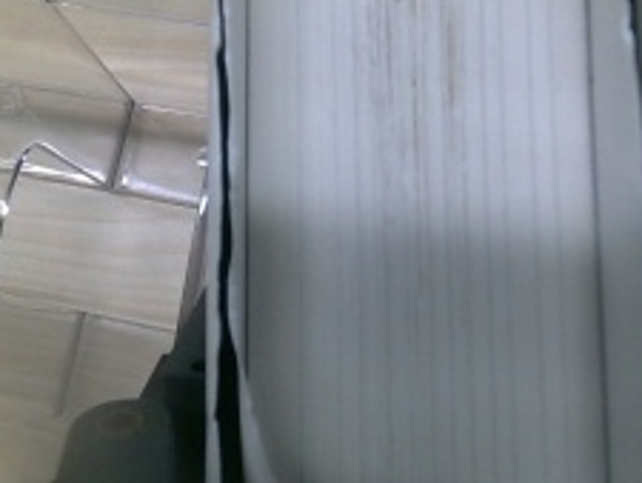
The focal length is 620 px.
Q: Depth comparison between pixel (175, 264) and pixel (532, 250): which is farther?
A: pixel (175, 264)
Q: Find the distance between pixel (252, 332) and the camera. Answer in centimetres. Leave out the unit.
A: 7.0
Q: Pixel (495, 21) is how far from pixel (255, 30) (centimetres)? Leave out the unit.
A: 2.8
